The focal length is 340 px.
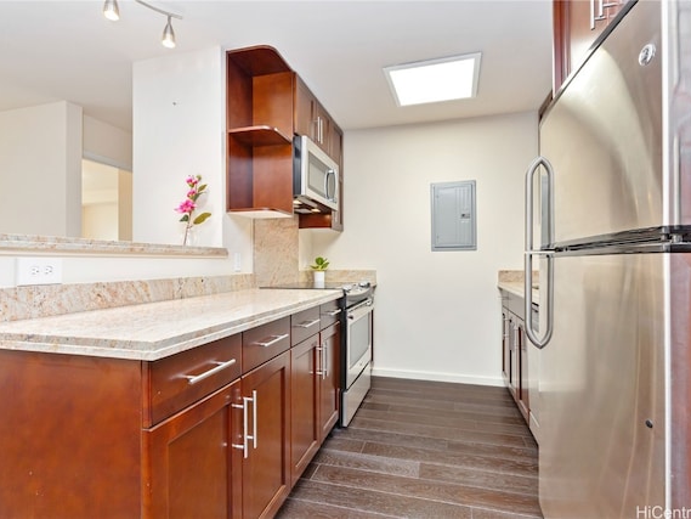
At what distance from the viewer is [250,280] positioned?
2.36m

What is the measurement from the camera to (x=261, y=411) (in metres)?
1.28

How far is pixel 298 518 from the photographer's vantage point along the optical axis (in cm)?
147

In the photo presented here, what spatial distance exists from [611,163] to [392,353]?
8.97ft

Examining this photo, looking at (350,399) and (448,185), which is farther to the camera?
(448,185)

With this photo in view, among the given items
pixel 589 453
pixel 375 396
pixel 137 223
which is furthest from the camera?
pixel 375 396

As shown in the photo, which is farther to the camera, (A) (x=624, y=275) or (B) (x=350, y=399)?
(B) (x=350, y=399)

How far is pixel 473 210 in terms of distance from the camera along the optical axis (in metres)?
3.16

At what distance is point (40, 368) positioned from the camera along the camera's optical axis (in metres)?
0.87

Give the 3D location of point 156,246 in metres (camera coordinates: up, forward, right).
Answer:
(0.06, 1.64, -0.90)

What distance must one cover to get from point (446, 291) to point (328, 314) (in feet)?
5.18

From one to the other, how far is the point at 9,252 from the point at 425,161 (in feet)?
9.84

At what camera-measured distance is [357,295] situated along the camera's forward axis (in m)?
2.57

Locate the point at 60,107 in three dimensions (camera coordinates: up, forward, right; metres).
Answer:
(1.30, 2.97, -2.45)

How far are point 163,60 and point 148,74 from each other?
0.45ft

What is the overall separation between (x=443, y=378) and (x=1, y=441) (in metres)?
2.99

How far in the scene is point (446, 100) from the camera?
9.14 ft

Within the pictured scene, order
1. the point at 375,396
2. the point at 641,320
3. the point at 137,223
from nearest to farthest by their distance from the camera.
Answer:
1. the point at 641,320
2. the point at 137,223
3. the point at 375,396

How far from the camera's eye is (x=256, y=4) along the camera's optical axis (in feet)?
5.65

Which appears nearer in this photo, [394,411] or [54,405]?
[54,405]

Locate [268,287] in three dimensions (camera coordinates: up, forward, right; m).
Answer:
(-0.20, 2.50, -0.56)

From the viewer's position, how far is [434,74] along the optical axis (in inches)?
95.3

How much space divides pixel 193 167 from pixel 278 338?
51.8 inches
